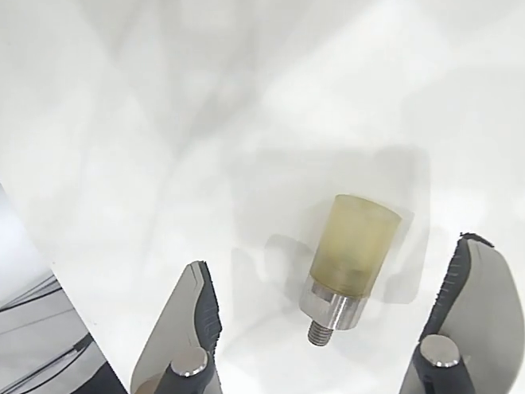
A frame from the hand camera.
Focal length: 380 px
Would the metal threaded stud appear on the right or left if this photo were shown unmirrored?
Right

After exchanging the two side halves of this picture, would the left half contain the metal threaded stud?
Yes

